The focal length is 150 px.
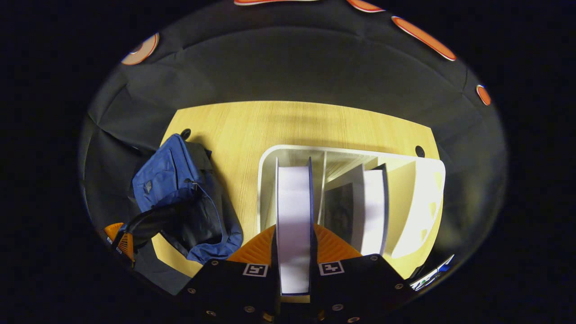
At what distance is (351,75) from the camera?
0.224m

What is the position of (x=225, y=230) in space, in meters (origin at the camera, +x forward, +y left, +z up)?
(0.275, 0.148, -0.166)

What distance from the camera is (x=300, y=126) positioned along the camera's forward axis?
39.6 cm

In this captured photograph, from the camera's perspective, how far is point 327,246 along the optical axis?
9.3cm

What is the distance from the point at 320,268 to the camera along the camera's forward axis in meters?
0.061

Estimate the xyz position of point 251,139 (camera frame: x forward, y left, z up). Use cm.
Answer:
(39.1, 10.9, 8.5)

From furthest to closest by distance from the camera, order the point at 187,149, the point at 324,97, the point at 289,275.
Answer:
the point at 324,97 > the point at 187,149 > the point at 289,275

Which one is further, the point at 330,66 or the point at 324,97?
the point at 324,97

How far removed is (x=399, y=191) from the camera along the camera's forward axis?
0.693ft

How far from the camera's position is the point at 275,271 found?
0.066 meters

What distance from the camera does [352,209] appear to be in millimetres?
154

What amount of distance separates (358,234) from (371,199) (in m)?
0.047

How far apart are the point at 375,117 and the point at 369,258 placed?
18.95 inches

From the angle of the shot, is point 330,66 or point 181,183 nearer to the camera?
point 330,66

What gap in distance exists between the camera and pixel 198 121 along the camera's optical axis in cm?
41.0

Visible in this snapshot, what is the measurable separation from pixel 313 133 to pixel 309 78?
173mm

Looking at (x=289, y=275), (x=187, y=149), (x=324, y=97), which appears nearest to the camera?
(x=289, y=275)

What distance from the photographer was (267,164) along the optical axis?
20.4cm

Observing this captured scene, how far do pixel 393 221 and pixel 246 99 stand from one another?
0.533 meters

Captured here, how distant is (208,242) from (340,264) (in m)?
0.378

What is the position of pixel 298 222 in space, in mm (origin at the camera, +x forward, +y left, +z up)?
(122, -8, -58)

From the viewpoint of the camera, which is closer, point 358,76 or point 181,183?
point 358,76

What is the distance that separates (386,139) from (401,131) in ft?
0.329
